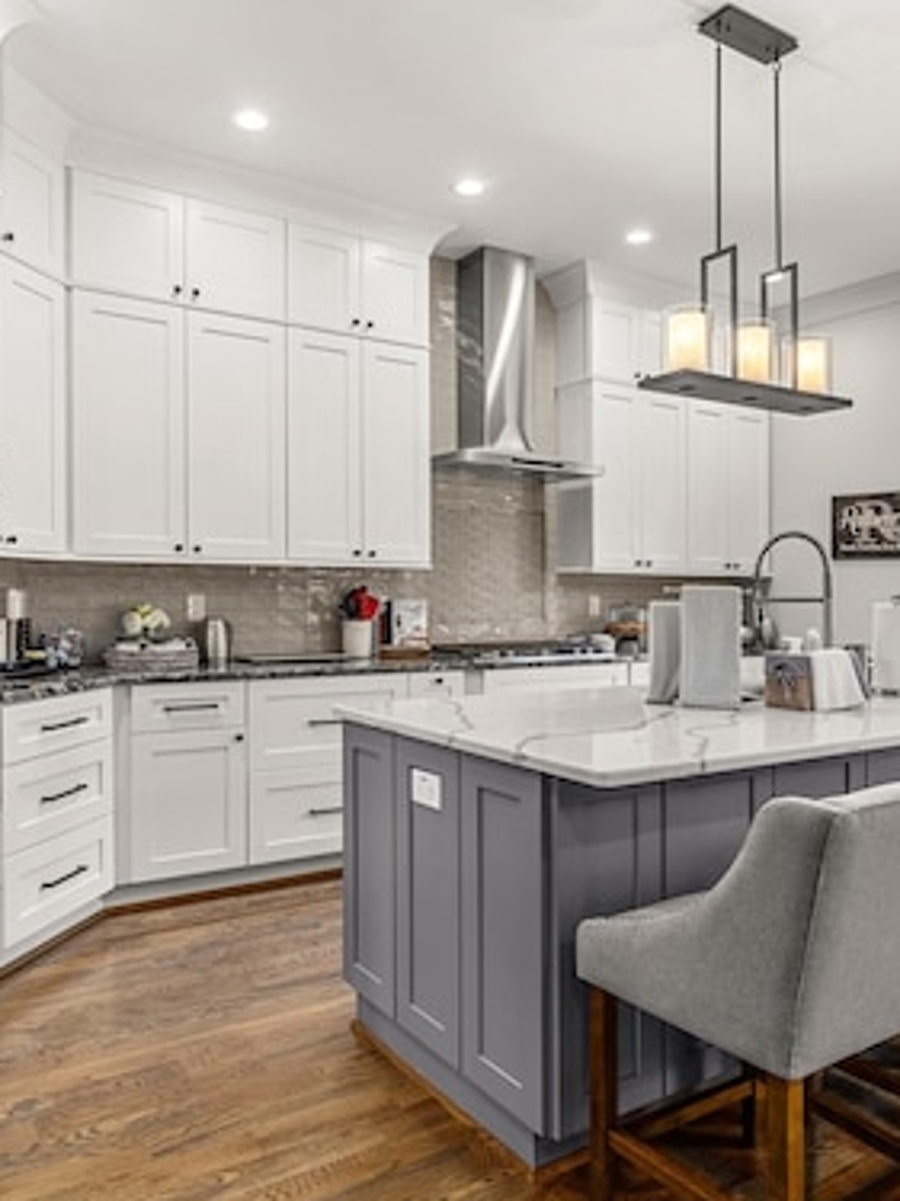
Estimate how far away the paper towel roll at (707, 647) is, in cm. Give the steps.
Opposite edges: (711, 585), (710, 708)
True size ≈ 31.7 cm
Size in the image = √((711 − 710)² + (708 − 585)²) = 123 px
Focal length ≈ 980 px
Depth = focal length × true size / size in the image = 980 × 31.7 / 123 = 252.6 cm
